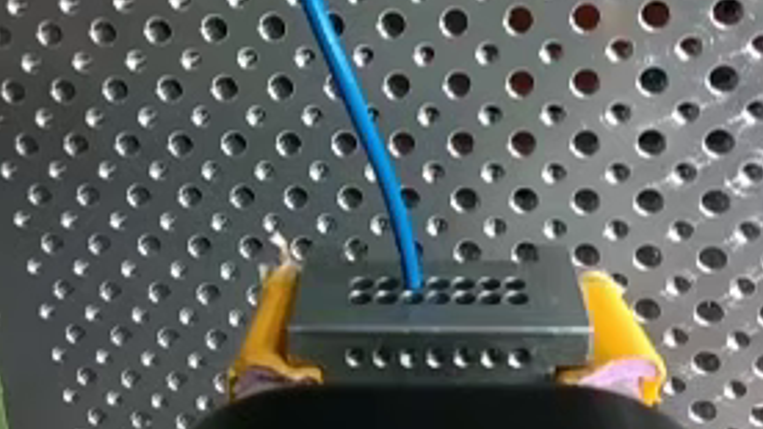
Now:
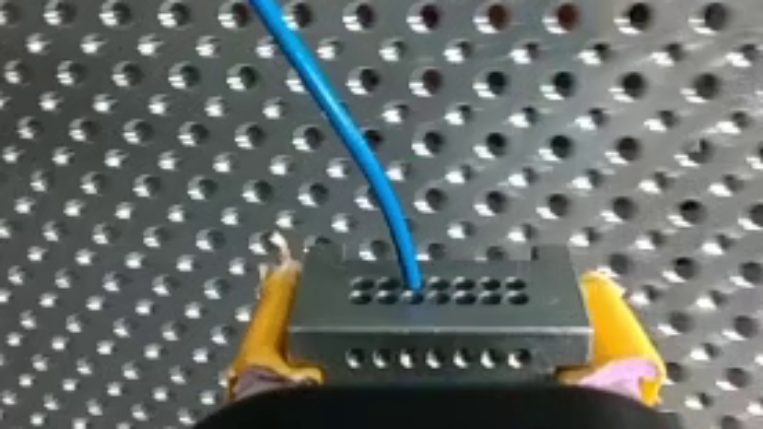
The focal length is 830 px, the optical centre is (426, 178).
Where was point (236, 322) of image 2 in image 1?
hidden
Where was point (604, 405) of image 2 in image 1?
on the gripper
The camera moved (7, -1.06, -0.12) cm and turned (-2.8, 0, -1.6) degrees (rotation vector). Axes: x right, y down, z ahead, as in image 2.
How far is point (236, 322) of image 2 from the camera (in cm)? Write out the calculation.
Same point in image 1: hidden, so can't triangulate
Depth by eye: about 30.8 cm
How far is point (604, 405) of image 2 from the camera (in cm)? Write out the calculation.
Same point in image 1: it moves with the camera, so can't triangulate
Depth by eye: about 8.5 cm
